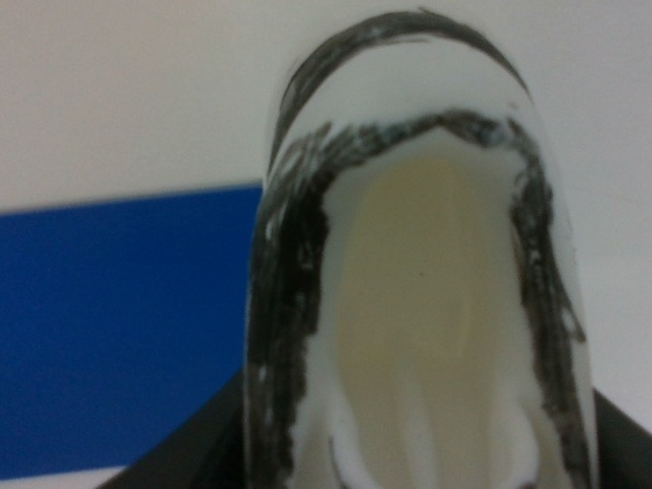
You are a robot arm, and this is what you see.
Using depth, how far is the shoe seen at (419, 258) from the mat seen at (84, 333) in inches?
Approximately 6.9 inches

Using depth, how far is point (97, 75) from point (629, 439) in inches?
Approximately 7.4 inches

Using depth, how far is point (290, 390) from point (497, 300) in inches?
Approximately 1.2 inches

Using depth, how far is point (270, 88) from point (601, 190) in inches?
Approximately 4.7 inches

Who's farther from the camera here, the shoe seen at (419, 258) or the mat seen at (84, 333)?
The mat

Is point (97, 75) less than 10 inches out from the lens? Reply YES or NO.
YES

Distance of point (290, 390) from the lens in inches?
Approximately 2.8 inches

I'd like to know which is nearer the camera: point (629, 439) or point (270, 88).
Point (629, 439)

